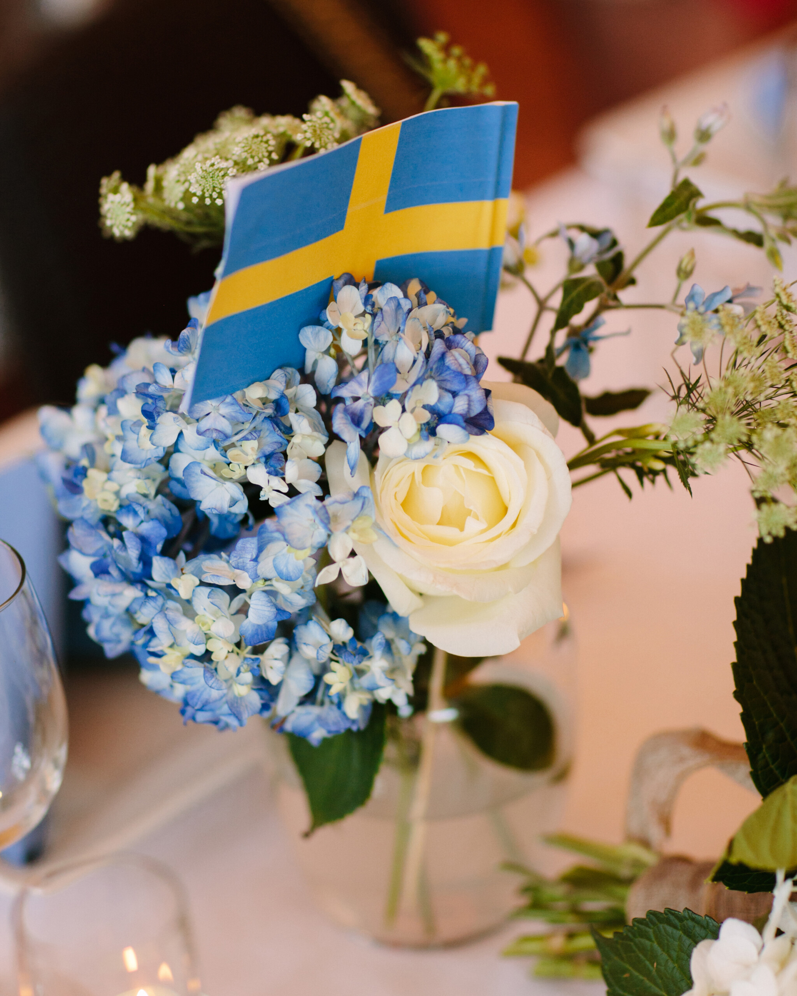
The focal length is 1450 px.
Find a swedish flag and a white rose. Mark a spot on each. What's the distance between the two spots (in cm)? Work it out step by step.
Swedish flag: at (360, 234), depth ≈ 41.4 cm
White rose: at (471, 529), depth ≈ 40.2 cm
Difference across the image ≈ 9.0 cm
Depth difference = 41.4 − 40.2 = 1.2 cm
Distance = √(difference across the image² + depth difference²) = √(9.0² + 1.2²) = 9.1 cm
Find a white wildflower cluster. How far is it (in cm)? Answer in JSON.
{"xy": [225, 159], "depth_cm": 42.6}
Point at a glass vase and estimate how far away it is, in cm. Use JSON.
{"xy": [440, 813], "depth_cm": 52.8}
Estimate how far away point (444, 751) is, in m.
0.529
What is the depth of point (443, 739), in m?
0.528
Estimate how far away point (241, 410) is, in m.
0.395
